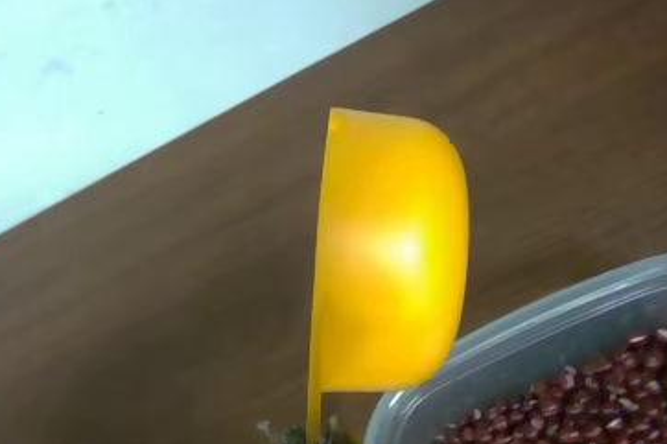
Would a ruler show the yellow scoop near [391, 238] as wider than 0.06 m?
No
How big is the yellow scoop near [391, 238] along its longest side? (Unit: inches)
Somewhere around 2.1 in.
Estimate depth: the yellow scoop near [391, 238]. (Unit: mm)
It's roughly 108 mm from the lens.
